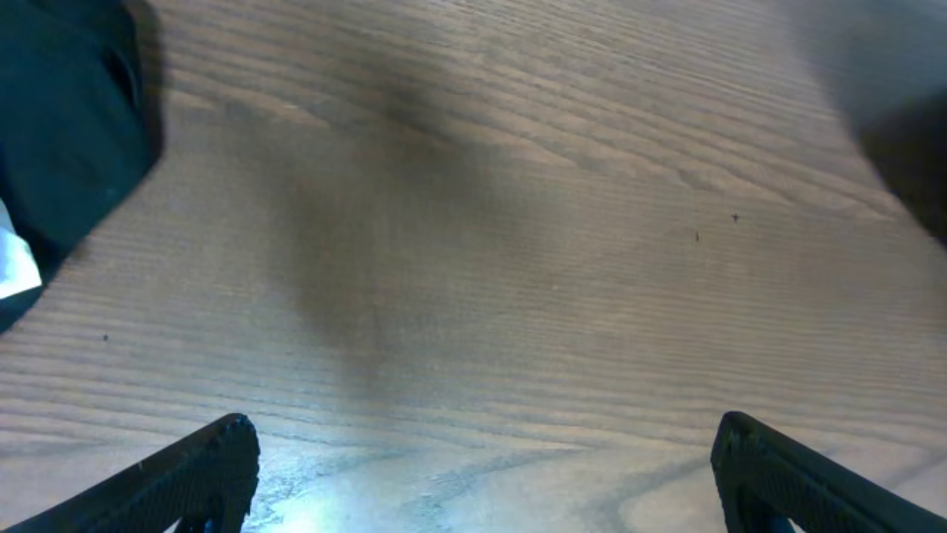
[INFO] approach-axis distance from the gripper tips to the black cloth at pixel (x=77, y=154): 15 cm.
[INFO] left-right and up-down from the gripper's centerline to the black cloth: Left: 19 cm / up: 2 cm.
